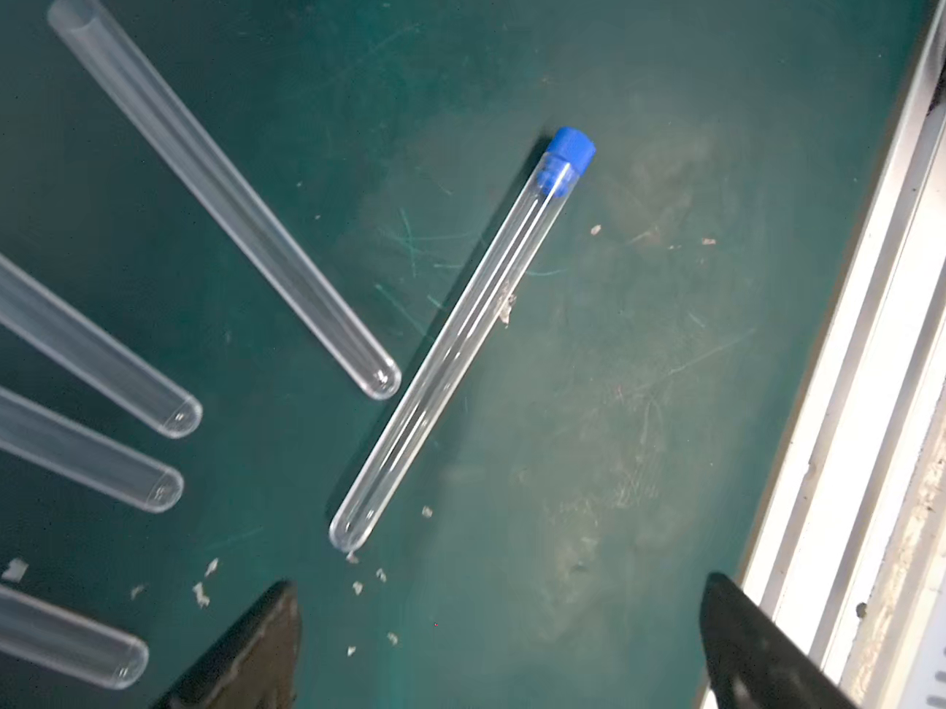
1. You're trying to reach the stoppered test tube at x=568, y=154. Move left or right? Return JSON.
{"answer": "right"}
2. Compute the distance along the gripper's forward axis from the finger tips to the stoppered test tube at x=568, y=154. Measure in mm. Return JSON.
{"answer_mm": 118}
